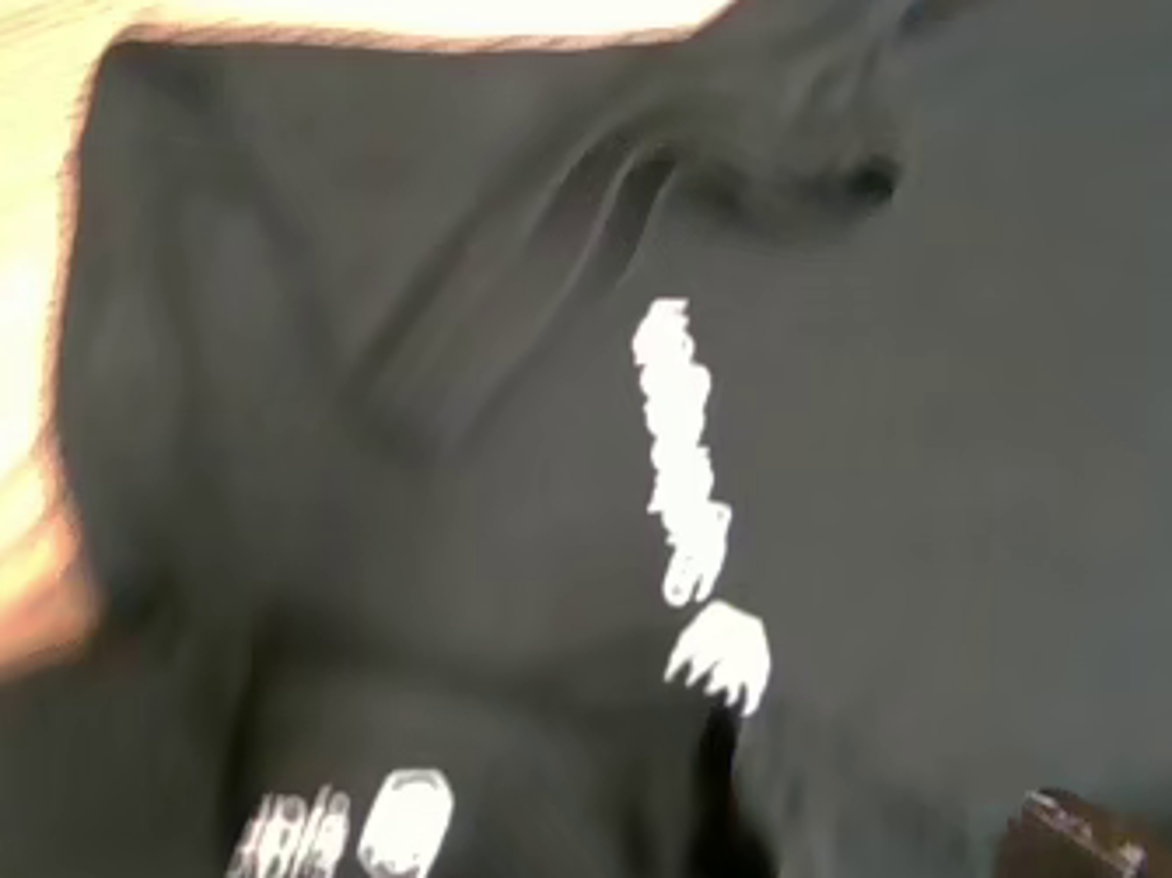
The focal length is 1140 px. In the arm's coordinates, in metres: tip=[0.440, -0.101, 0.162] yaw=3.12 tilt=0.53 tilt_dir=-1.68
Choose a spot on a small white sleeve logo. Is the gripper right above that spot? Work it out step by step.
Small white sleeve logo: at (411, 816)
Where the gripper would land: (435, 625)
Offset right in the picture ≈ -0.005 m
Offset up in the picture ≈ -0.043 m
Picture right, in the arm's axes = (cos(yaw), sin(yaw)) = (cos(3.12), sin(3.12)) = (-1.000, 0.022)
Picture up, in the arm's axes = (-sin(yaw), cos(yaw)) = (-0.022, -1.000)
Move = offset right × picture right + offset up × picture up = -0.005 × (-1.000, 0.022) + (-0.043) × (-0.022, -1.000) = (0.006, 0.043) m
Goal = tip + move = (0.440, -0.101) + (0.006, 0.043) = (0.446, -0.058) m
Length of the move = √(0.006² + 0.043²) = 0.043 m
Lined up (within 0.02 m)? 0.043 ≥ 0.02, so no
